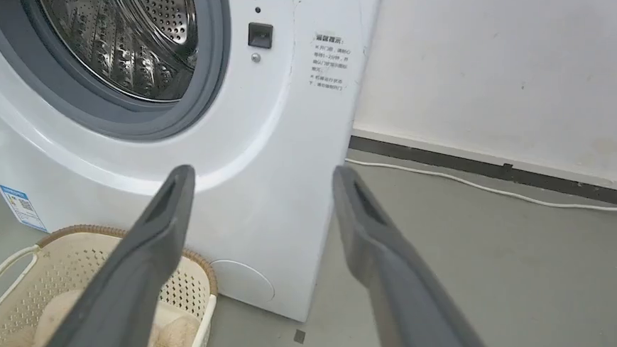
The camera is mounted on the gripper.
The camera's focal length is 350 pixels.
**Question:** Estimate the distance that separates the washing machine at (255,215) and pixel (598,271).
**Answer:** I'd say 0.735 meters.

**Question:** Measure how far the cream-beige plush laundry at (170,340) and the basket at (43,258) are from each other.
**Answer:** 0.233 meters or so.

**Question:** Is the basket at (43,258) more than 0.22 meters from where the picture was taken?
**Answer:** Yes

